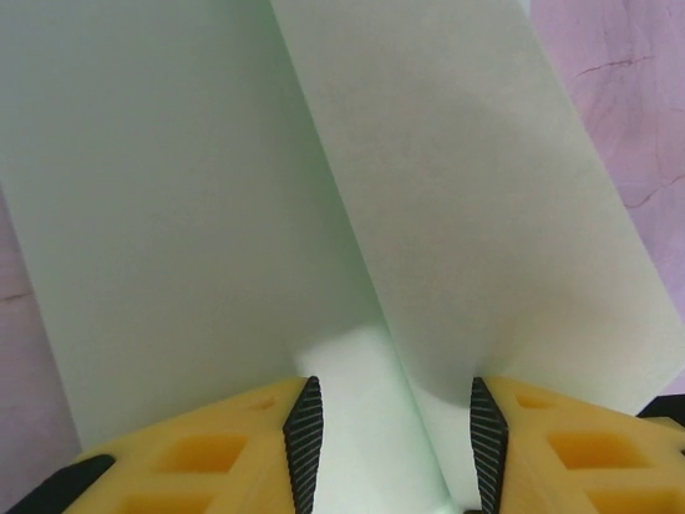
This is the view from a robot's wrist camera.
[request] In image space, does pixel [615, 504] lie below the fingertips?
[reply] Yep.
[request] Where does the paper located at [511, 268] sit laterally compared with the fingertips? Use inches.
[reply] right by 0.9
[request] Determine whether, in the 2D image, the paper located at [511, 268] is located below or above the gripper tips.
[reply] Above.
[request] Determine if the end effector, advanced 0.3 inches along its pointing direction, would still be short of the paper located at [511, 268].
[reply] Yep.
